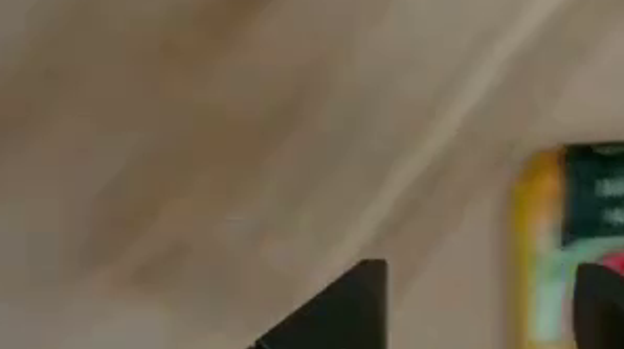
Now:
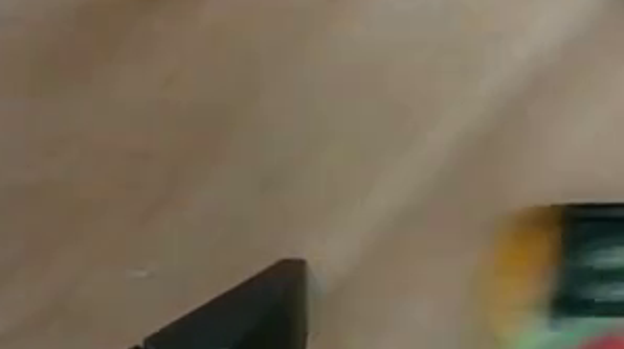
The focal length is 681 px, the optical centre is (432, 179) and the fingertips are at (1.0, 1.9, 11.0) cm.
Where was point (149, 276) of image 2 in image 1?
[244, 221]
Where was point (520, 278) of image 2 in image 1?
[535, 209]
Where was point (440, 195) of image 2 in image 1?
[472, 141]
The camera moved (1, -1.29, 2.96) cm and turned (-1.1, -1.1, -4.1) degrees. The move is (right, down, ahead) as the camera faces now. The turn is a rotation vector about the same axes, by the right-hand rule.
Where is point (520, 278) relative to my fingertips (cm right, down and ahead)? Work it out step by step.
In image 1: (535, 209)
Lens distortion: small
Without the rotation = (535, 209) rotated by (1.1, 1.1, 4.1) degrees = (546, 204)
Parallax in y = 204 - 278 = -74 px
Pixels from centre = 204 - 179 = 25 px
Depth = (focal length × move down - pixels from centre × move ahead) / parallax = (681 × (-1.29) - 25 × 2.96) / (-74) = (-878.49 - 74) / (-74) = -952.49 / (-74) = 12.9 cm
Right of the camera = (x - centre x) × depth / focal length = (520 - 432) × 12.9 / 681 = 1.7 cm
Down from the camera = (y - centre y) × depth / focal length = (278 - 179) × 12.9 / 681 = 1.9 cm
Offset = (right, down, depth) - fingertips = (1.7, 1.9, 12.9) - (1.0, 1.9, 11.0) = (0.7, 0.0, 1.9) cm
Between the fingers? no
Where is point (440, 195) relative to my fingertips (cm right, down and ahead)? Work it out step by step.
In image 1: (472, 141)
Lens distortion: small
Without the rotation = (472, 141) rotated by (1.1, 1.1, 4.1) degrees = (488, 131)
Parallax in y = 131 - 195 = -64 px
Pixels from centre = 131 - 179 = -48 px
Depth = (focal length × move down - pixels from centre × move ahead) / parallax = (681 × (-1.29) - (-48) × 2.96) / (-64) = (-878.49 - (-142.08)) / (-64) = -736.41 / (-64) = 11.5 cm
Right of the camera = (x - centre x) × depth / focal length = (440 - 432) × 11.5 / 681 = 0.1 cm
Down from the camera = (y - centre y) × depth / focal length = (195 - 179) × 11.5 / 681 = 0.3 cm
Offset = (right, down, depth) - fingertips = (0.1, 0.3, 11.5) - (1.0, 1.9, 11.0) = (-0.9, -1.6, 0.5) cm
Between the fingers? maybe
